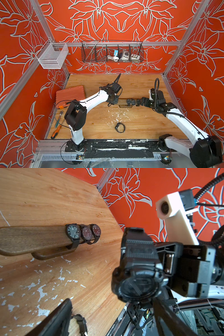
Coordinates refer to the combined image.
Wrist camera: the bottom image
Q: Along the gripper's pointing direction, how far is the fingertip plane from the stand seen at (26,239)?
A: 0.110 m
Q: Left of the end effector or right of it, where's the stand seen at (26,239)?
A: Left
